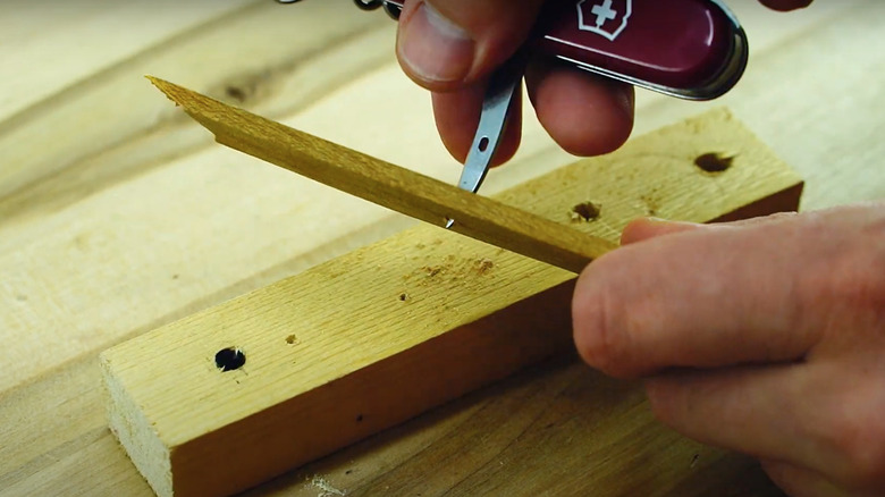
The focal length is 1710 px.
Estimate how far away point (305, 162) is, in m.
0.30
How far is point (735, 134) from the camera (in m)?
0.35
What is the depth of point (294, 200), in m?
0.36
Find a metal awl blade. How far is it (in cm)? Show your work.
Pixel: (491, 123)
Opposite edges: (468, 190), (517, 53)
Size in pixels = sqrt((517 - 468)^2 + (190 - 53)^2) = 145 px
Actual size: about 2.7 cm
Depth = focal length * actual size / size in pixels = 1710 * 2.7 / 145 = 31.8 cm
